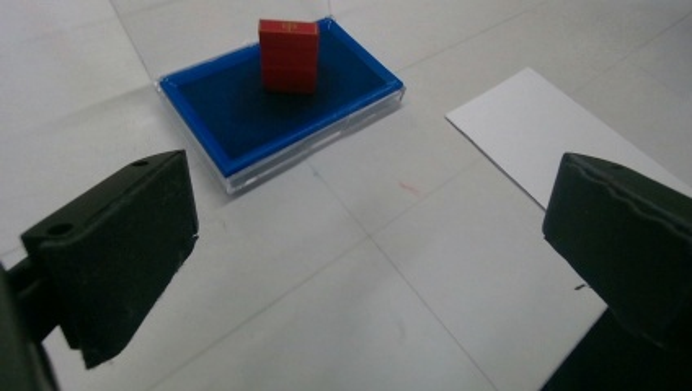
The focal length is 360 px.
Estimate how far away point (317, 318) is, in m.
0.17
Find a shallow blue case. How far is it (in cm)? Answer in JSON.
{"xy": [258, 127], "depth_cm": 20.6}
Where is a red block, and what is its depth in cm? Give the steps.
Location: (289, 38)
Opposite edges: (261, 56), (317, 56)
Size in the image = 317 - 261 = 56 px
True size ≈ 3.2 cm
Depth = focal length · true size / size in the image = 360 · 3.2 / 56 = 20.6 cm
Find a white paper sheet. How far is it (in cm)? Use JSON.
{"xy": [527, 126], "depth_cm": 25.4}
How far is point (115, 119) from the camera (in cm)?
21.4
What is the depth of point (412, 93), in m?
0.26
